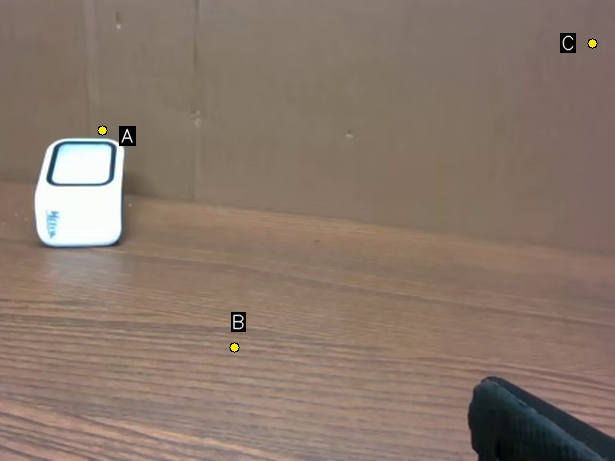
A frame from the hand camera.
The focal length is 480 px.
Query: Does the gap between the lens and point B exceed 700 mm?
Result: No.
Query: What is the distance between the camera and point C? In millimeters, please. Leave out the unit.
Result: 538
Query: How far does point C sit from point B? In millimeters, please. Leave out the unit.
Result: 488
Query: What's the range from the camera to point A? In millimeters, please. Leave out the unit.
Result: 607
